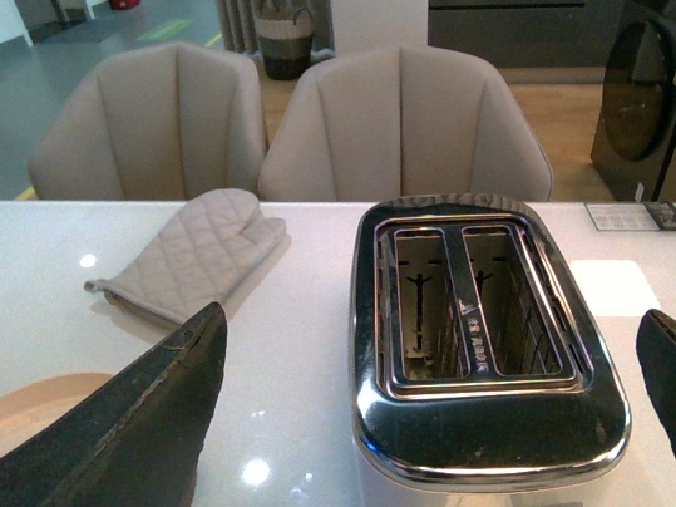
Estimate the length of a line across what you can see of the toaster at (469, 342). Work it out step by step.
True span ~ 15.3 cm
Edge pixels: (350, 355), (599, 330)
Span in the image = sqrt((599 - 350)**2 + (355 - 330)**2) = 250 px
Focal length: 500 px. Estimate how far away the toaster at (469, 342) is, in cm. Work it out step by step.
Depth = focal length * true span / span in the image = 500 * 15.3 / 250 = 30.6 cm
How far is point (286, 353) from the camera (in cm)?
53.5
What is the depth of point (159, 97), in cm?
96.1
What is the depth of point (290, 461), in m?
0.43
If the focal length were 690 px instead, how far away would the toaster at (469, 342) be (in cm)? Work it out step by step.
Depth = focal length * true span / span in the image = 690 * 15.3 / 250 = 42.2 cm
